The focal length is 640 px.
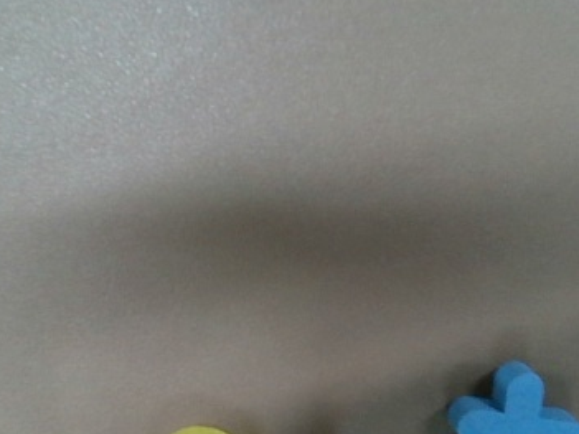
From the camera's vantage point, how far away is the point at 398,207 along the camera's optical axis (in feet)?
0.477

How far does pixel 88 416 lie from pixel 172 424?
0.020 meters

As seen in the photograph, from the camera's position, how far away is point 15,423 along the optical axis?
0.143 meters

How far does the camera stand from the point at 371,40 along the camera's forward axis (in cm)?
14.1

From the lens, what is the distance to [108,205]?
0.457 ft

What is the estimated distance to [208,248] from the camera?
5.61 inches

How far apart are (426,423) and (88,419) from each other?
0.263ft

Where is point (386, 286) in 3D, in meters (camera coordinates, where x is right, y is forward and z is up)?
(0.022, 0.147, -0.016)

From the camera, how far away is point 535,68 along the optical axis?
5.69 inches

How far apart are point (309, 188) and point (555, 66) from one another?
0.059 meters

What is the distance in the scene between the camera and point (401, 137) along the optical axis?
144 mm

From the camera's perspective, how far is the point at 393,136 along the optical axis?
143mm

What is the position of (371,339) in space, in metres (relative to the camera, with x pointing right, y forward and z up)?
(0.019, 0.148, -0.028)

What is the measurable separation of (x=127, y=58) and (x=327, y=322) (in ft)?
0.240

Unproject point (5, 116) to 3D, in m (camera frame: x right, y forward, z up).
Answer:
(-0.062, 0.135, 0.022)

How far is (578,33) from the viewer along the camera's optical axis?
5.69 inches

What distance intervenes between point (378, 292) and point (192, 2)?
0.247 feet

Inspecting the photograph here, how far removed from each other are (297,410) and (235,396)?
0.60 inches
